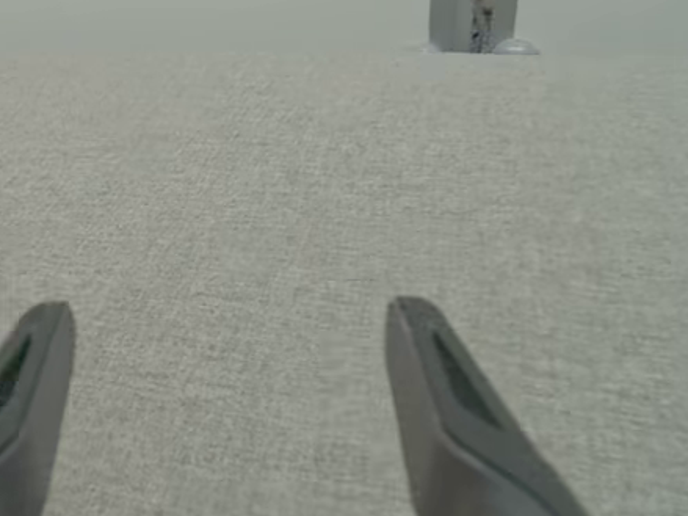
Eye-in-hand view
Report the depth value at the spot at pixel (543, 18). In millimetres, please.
I'd say 588 millimetres.
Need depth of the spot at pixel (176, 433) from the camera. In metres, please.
Maybe 0.179 metres.
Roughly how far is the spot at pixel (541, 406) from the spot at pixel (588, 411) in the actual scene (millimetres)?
My estimate is 10 millimetres.
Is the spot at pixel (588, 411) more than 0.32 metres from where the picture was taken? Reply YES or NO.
NO
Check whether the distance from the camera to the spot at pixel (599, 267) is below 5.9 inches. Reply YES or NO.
NO
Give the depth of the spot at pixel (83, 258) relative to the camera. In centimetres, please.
The spot at pixel (83, 258) sits about 22.7 centimetres away.
